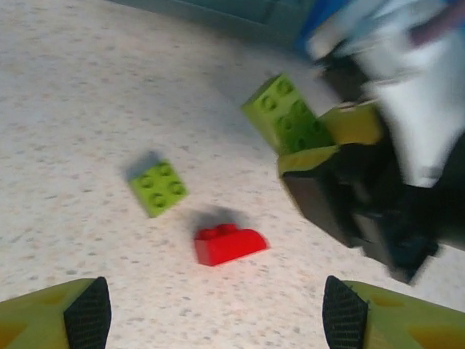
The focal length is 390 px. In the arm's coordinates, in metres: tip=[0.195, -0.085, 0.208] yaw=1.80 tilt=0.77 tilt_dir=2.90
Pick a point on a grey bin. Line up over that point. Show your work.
Grey bin: at (268, 9)
Where the gripper would land: (106, 255)
Error right in the image ≈ 0.103 m
Error up in the image ≈ 0.183 m
Image right, in the arm's axes = (cos(yaw), sin(yaw)) = (cos(1.80), sin(1.80)) = (-0.227, 0.974)
Image up, in the arm's axes = (-sin(yaw), cos(yaw)) = (-0.974, -0.227)
Move = error right × image right + error up × image up = 0.103 × (-0.227, 0.974) + 0.183 × (-0.974, -0.227) = (-0.202, 0.059) m
New position = tip + move = (0.195, -0.085) + (-0.202, 0.059) = (-0.007, -0.026) m
Length of the move = √((-0.202)² + 0.059²) = 0.210 m
Lined up before moving (within 0.02 m)? 0.210 ≥ 0.02, so no
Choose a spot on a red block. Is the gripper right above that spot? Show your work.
Red block: at (222, 244)
Where the gripper would land: (106, 255)
Error right in the image ≈ 0.075 m
Error up in the image ≈ 0.008 m
Image right, in the arm's axes = (cos(yaw), sin(yaw)) = (cos(1.80), sin(1.80)) = (-0.227, 0.974)
Image up, in the arm's axes = (-sin(yaw), cos(yaw)) = (-0.974, -0.227)
Move = error right × image right + error up × image up = 0.075 × (-0.227, 0.974) + 0.008 × (-0.974, -0.227) = (-0.025, 0.071) m
New position = tip + move = (0.195, -0.085) + (-0.025, 0.071) = (0.170, -0.014) m
Length of the move = √((-0.025)² + 0.071²) = 0.075 m
Lined up (within 0.02 m)? 0.075 ≥ 0.02, so no
